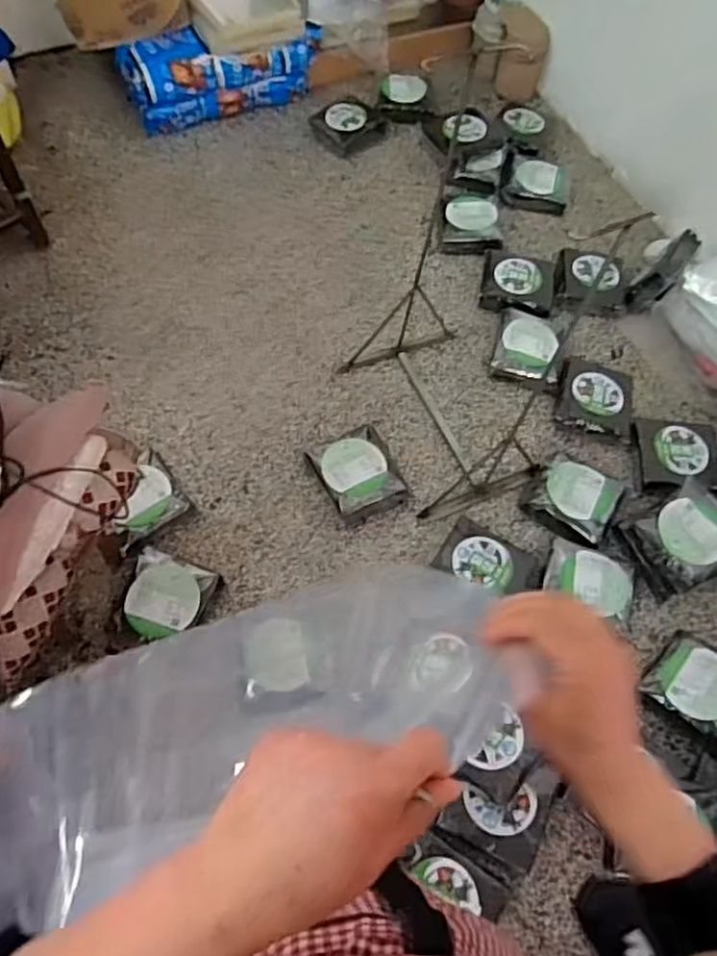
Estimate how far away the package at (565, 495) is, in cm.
159.9
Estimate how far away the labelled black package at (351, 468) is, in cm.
160.4
